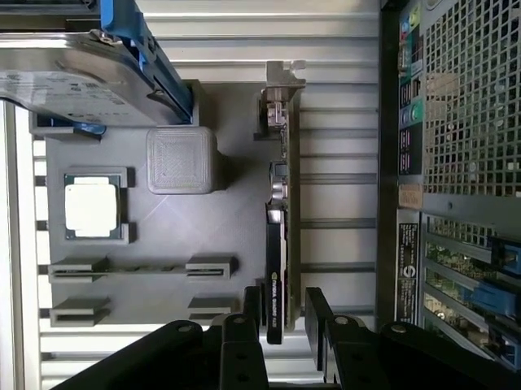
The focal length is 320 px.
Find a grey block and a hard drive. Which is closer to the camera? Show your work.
Grey block: pixel (180, 159), depth ≈ 13.6 cm
Hard drive: pixel (81, 77), depth ≈ 15.8 cm
Depths: 13.6 < 15.8
Closer to the camera: grey block
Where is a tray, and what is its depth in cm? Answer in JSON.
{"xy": [221, 236], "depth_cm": 27.7}
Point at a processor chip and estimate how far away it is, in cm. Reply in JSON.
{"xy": [92, 206], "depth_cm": 26.0}
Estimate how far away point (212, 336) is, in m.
0.109
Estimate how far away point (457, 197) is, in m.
0.182
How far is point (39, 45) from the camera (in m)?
0.127
